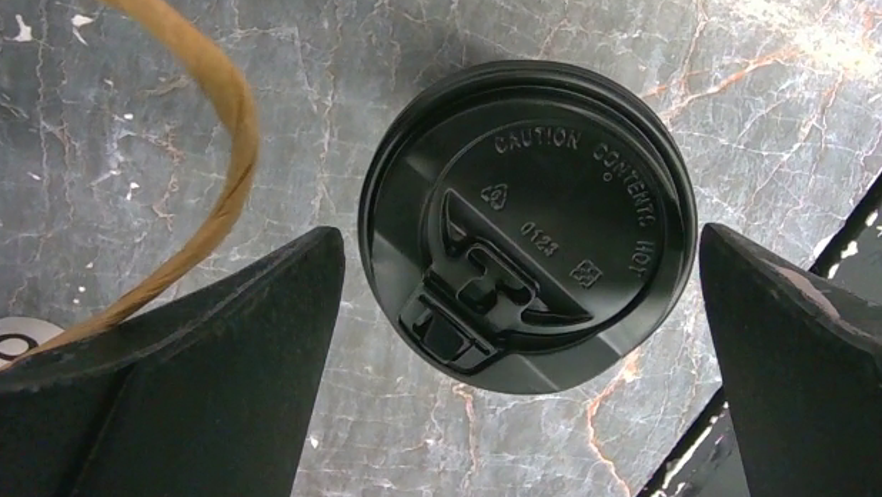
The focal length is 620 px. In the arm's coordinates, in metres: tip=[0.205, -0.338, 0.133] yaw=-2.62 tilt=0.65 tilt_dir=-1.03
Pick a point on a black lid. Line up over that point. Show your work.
Black lid: at (527, 226)
Where the gripper would land: (518, 232)
Error right in the image ≈ 0.002 m
Error up in the image ≈ 0.002 m
Image right, in the arm's axes = (cos(yaw), sin(yaw)) = (cos(-2.62), sin(-2.62)) = (-0.867, -0.498)
Image up, in the arm's axes = (-sin(yaw), cos(yaw)) = (0.498, -0.867)
Move = error right * image right + error up * image up = 0.002 * (-0.867, -0.498) + 0.002 * (0.498, -0.867) = (-0.001, -0.003) m
Goal = tip + move = (0.205, -0.338) + (-0.001, -0.003) = (0.204, -0.341) m
Length of the move = sqrt((-0.001)^2 + (-0.003)^2) = 0.003 m
Lined up already (within 0.02 m)? 0.003 < 0.02, so yes
